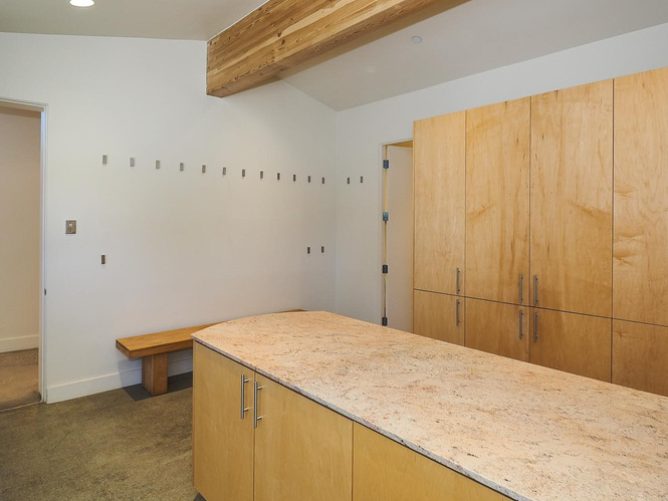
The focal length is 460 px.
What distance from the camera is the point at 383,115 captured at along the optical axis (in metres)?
4.90

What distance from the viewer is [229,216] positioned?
466 centimetres

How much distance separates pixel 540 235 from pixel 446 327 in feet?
3.37

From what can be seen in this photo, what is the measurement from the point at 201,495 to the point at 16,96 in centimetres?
314

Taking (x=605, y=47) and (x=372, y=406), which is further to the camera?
(x=605, y=47)

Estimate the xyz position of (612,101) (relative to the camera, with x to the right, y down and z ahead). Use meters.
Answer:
(1.61, -0.86, 2.55)

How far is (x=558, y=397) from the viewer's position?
4.81 feet

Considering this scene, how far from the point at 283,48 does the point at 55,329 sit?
2.80 metres

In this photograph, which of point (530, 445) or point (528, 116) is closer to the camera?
point (530, 445)

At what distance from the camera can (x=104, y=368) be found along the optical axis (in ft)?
13.2

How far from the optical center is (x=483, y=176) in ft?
10.6

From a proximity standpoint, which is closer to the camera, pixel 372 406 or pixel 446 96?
pixel 372 406

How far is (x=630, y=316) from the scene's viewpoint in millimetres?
2523

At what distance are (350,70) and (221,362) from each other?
338 cm

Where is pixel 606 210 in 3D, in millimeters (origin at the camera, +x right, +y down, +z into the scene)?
(1591, -238, 2604)

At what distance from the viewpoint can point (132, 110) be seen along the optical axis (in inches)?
158

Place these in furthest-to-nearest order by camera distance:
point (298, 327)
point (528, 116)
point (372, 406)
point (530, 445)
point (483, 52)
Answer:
point (483, 52) → point (528, 116) → point (298, 327) → point (372, 406) → point (530, 445)

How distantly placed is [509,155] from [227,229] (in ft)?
9.19

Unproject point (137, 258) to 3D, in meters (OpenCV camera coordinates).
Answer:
(-1.71, 0.06, 4.12)

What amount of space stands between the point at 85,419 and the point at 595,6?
447 cm

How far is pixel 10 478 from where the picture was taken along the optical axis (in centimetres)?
271

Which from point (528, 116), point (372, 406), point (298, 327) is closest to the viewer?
point (372, 406)

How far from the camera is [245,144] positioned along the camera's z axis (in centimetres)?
472
